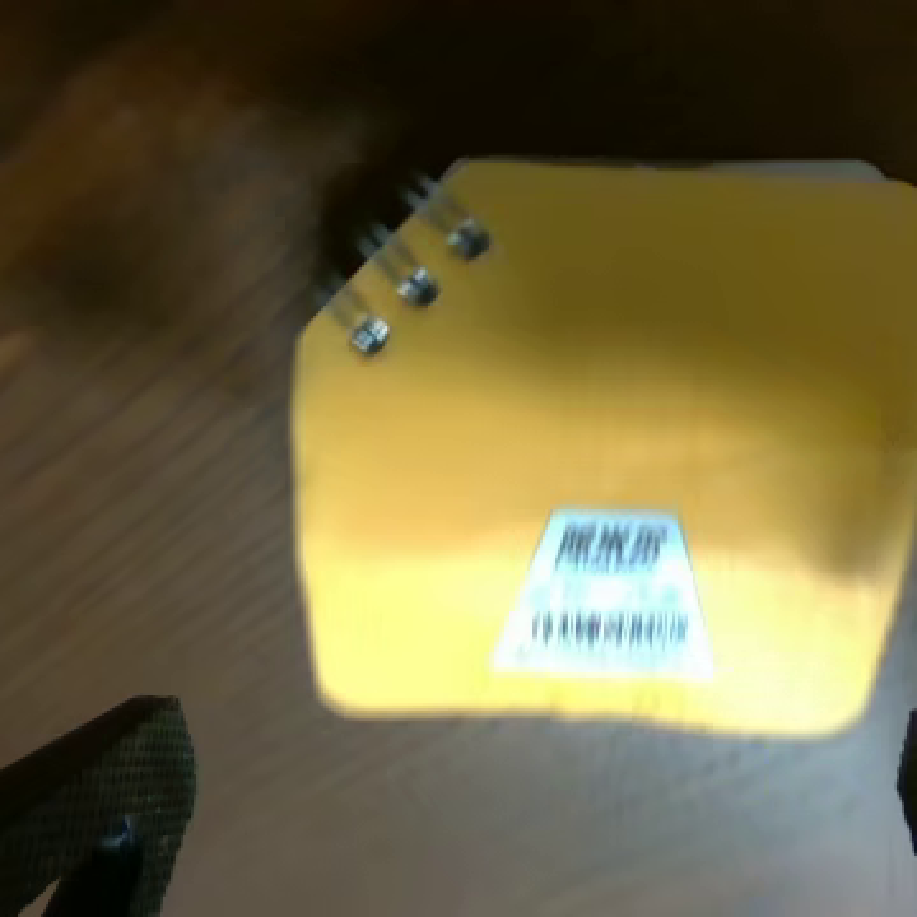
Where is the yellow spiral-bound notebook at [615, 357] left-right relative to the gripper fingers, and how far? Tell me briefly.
0.3 inches to the right.

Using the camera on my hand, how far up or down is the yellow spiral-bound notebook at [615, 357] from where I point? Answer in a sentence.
Move 1.6 inches up.

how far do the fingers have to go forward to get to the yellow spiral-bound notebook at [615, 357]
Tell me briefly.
Around 0.9 inches to go.

